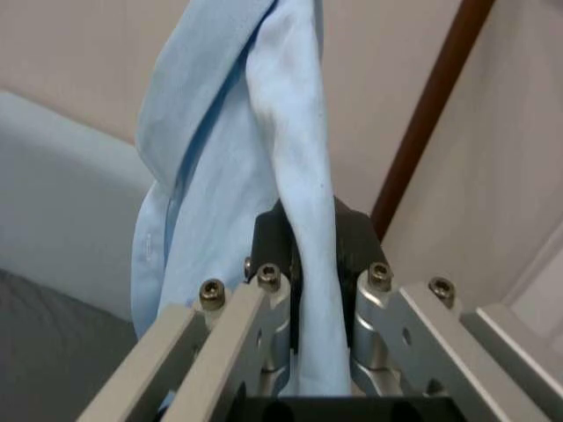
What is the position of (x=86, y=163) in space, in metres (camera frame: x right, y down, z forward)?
(-0.490, -0.094, 0.724)

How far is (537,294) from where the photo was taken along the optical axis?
67.0 centimetres

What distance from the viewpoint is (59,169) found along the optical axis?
29.15 inches

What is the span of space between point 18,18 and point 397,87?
831 mm

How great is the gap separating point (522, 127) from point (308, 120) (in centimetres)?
67.3

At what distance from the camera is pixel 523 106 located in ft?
1.846

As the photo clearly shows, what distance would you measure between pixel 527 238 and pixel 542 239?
0.029m

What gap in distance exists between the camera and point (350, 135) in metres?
0.627

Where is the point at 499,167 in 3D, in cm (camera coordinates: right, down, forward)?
(47.6, -7.4, 61.0)

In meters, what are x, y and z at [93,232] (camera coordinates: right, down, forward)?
(-0.501, 0.039, 0.768)

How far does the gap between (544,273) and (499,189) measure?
0.647 feet

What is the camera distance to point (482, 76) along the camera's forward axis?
1.818ft

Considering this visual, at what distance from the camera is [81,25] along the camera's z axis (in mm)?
620

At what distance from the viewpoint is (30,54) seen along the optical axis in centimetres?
65.7

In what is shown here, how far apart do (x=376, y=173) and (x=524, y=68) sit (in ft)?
0.999

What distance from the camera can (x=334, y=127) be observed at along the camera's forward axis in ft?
2.061

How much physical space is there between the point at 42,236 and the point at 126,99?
40.5cm

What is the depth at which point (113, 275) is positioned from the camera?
2.583 ft
